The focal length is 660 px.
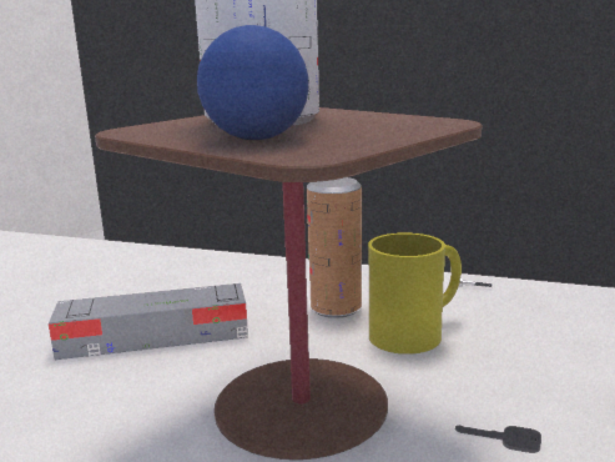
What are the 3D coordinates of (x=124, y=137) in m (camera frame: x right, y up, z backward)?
(-0.114, 0.058, -0.416)

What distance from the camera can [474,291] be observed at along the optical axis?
70.9 centimetres

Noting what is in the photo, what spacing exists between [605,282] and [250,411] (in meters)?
0.724

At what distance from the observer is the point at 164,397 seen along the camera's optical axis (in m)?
0.524

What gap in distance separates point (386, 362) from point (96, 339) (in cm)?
25.9

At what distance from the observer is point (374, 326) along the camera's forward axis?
590mm

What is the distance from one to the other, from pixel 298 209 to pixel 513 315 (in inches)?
12.08

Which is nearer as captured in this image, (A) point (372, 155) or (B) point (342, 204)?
(A) point (372, 155)

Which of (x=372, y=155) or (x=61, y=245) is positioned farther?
(x=61, y=245)

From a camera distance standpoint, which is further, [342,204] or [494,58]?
[494,58]

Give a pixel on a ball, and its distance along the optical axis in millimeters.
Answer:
[252, 83], 356 millimeters

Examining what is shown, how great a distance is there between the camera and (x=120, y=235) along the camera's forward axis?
4.253 feet

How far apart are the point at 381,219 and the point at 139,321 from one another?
583mm

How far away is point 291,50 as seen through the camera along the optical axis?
1.211ft

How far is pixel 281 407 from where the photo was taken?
0.490 metres

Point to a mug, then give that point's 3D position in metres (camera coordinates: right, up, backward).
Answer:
[408, 291], at (0.087, -0.052, -0.561)

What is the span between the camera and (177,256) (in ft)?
2.793

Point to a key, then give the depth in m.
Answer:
[509,437], 0.451 m

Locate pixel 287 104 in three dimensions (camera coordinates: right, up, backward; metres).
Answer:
(-0.011, 0.070, -0.368)

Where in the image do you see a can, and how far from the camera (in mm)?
[334,246], 630 mm

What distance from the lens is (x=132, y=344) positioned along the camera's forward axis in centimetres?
60.1
